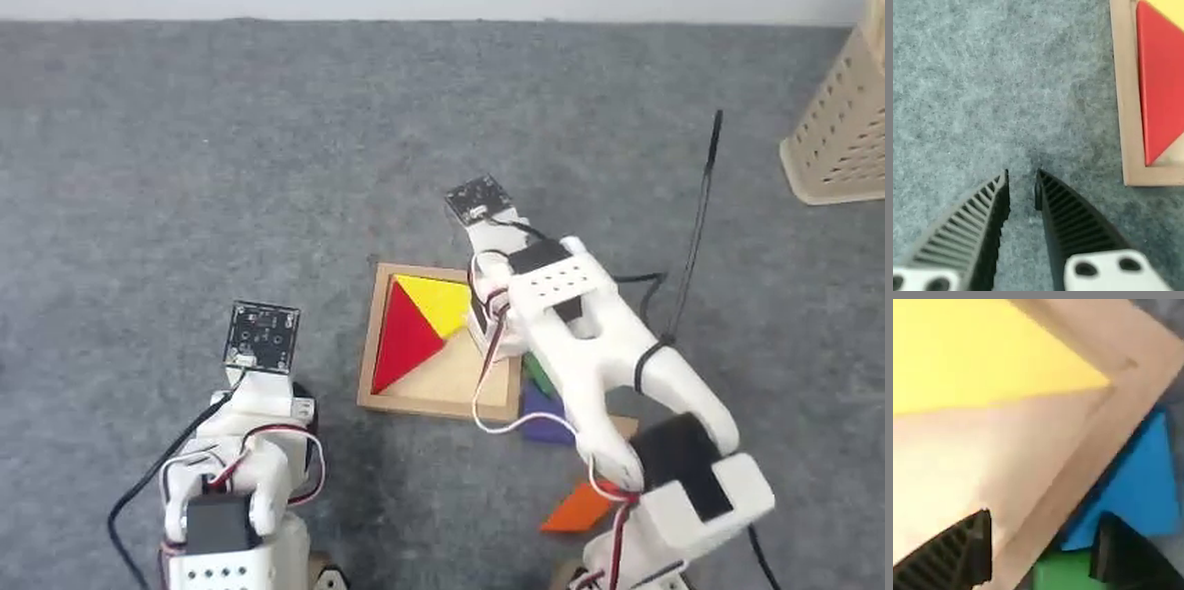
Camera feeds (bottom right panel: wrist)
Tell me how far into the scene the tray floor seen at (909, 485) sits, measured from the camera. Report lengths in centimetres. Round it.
12 cm

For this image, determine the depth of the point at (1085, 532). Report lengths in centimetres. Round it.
12 cm

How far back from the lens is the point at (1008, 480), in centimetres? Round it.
12 cm

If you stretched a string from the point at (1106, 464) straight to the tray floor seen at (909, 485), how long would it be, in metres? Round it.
0.05 m

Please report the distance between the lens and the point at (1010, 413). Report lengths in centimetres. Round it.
12 cm

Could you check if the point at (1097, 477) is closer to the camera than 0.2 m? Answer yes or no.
yes

